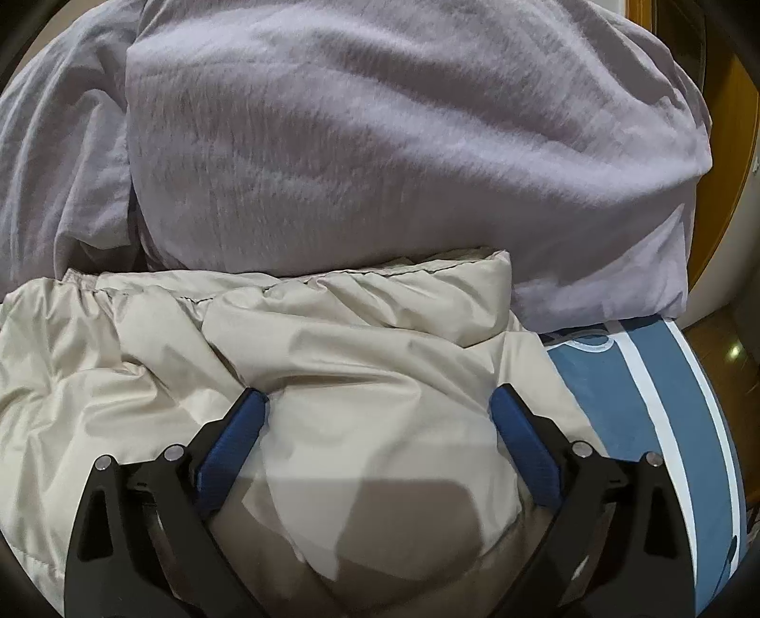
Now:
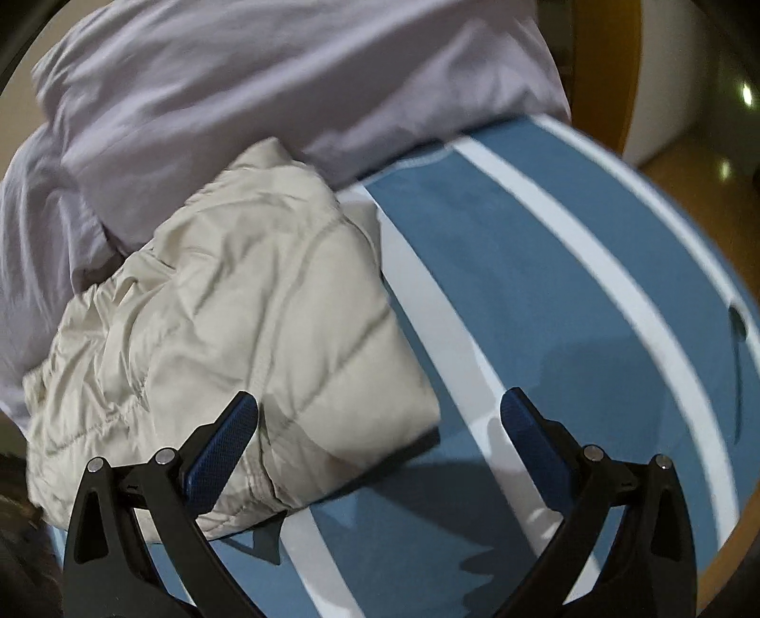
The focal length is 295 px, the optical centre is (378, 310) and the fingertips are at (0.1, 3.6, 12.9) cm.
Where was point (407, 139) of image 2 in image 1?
[596, 319]
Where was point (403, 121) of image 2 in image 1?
[605, 300]
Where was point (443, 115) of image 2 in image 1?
[632, 305]
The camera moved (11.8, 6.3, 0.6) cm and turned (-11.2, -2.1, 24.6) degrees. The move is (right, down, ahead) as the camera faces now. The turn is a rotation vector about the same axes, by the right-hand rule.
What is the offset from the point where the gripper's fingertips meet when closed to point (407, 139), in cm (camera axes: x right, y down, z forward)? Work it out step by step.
Match in image 1: (596, 319)
Lens distortion: too large to triangulate
Estimated depth: about 24.3 cm
Right of the camera: about 2.7 cm
Down from the camera: about -16.0 cm
Offset = (right, down, depth) - fingertips = (2.7, -16.0, 24.3) - (0.1, 3.6, 12.9) = (2.6, -19.6, 11.4) cm
Would the fingertips close on that exact spot? no
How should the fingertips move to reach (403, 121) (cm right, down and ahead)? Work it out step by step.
Match in image 1: (605, 300)
Lens distortion: too large to triangulate
Estimated depth: about 22.7 cm
Right of the camera: about 2.2 cm
Down from the camera: about -17.0 cm
Offset = (right, down, depth) - fingertips = (2.2, -17.0, 22.7) - (0.1, 3.6, 12.9) = (2.1, -20.6, 9.8) cm
Would the fingertips close on that exact spot? no
